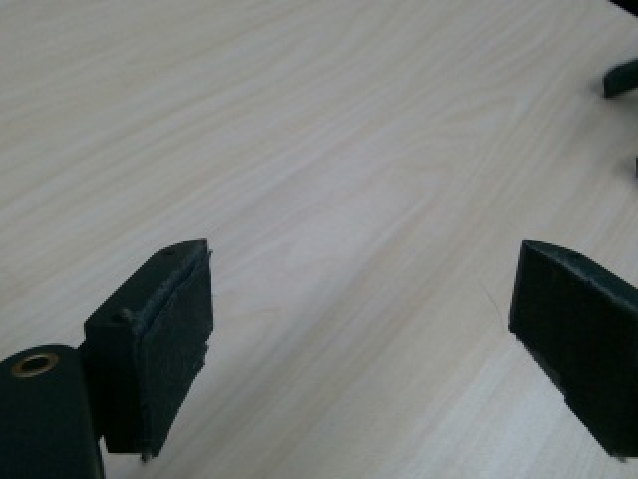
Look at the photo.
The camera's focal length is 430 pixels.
(1) Along the viewing direction, how far away is the spot at [128, 380] in cm?
Solution: 6.6 centimeters
(2) Does the spot at [583, 220] or the spot at [192, 222] sit farther from the camera?
Solution: the spot at [583, 220]
(3) Give the depth of the spot at [545, 300] relative to the camera. [cm]
Solution: 8.6 centimeters
(4) closer one? the spot at [282, 148] / the spot at [302, 426]
Solution: the spot at [302, 426]
